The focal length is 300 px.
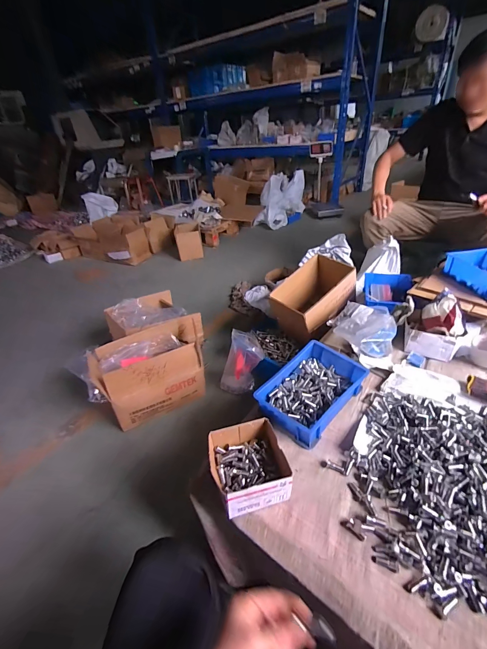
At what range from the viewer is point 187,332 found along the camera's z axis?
1411 millimetres

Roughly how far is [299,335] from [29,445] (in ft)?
3.800

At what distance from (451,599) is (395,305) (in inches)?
29.37

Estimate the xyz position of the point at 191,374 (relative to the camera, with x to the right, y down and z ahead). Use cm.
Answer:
(-20.5, 19.9, 118.6)

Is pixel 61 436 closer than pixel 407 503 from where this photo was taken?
No

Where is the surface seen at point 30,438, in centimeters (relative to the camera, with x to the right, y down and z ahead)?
(-82.6, 44.2, 116.5)

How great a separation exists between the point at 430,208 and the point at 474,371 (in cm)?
126.3

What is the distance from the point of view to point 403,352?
3.111 feet

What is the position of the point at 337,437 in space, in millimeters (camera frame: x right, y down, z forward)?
(223, 268, 713)

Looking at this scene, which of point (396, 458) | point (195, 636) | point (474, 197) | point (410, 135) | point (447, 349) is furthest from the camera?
point (410, 135)

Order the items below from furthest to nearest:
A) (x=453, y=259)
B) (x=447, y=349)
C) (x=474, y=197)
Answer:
(x=474, y=197) → (x=453, y=259) → (x=447, y=349)

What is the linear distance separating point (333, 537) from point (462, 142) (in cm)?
182.2

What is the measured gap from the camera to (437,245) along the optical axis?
1.680 meters

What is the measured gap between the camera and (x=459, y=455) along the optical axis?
61.7 cm

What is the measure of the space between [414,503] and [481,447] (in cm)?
20.2

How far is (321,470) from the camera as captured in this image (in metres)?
0.646

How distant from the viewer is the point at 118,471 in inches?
44.37

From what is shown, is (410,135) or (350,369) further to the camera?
(410,135)

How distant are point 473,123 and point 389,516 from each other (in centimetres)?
175.0

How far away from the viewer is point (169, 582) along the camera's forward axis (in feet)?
1.353

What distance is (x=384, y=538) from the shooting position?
52.6 cm

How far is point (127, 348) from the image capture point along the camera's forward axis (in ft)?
3.927

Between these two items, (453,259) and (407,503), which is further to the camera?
(453,259)
